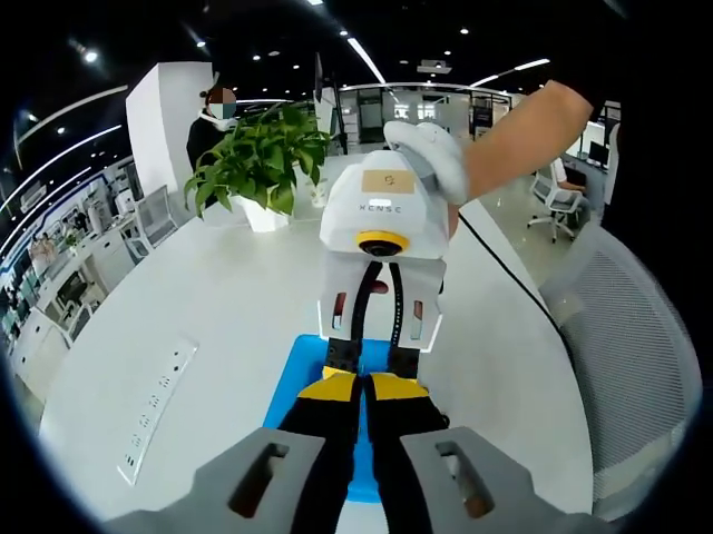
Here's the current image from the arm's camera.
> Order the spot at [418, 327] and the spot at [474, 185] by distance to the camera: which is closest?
The spot at [418, 327].
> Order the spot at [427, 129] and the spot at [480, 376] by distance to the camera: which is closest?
The spot at [427, 129].
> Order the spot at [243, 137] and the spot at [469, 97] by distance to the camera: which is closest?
The spot at [243, 137].
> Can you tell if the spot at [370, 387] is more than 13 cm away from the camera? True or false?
False.
